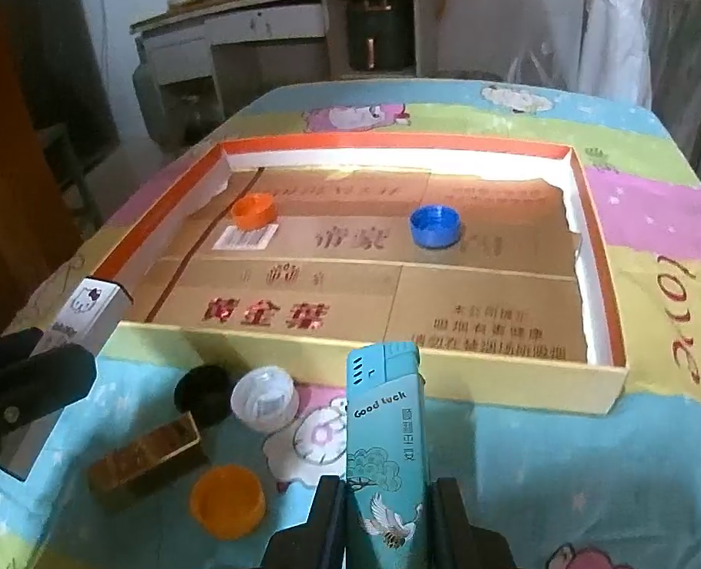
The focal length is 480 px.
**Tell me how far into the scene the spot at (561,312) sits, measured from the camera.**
Approx. 23.6 centimeters

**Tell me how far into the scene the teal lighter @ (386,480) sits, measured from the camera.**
Approx. 11.3 centimeters

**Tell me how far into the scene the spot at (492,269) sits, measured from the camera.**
Approx. 26.6 centimeters

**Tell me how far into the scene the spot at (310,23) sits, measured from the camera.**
Approx. 154.5 centimeters

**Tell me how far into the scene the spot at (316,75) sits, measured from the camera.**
Approx. 188.1 centimeters

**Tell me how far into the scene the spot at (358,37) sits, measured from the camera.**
Approx. 162.9 centimeters

